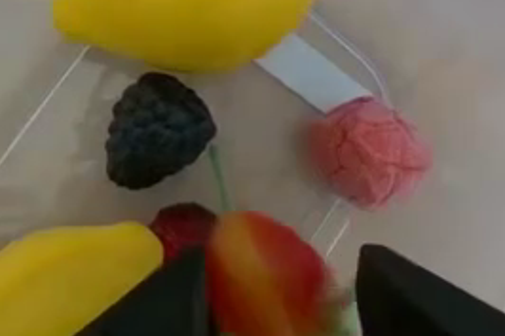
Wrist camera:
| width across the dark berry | 0.028 m |
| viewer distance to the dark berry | 0.137 m |
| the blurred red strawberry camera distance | 0.112 m |
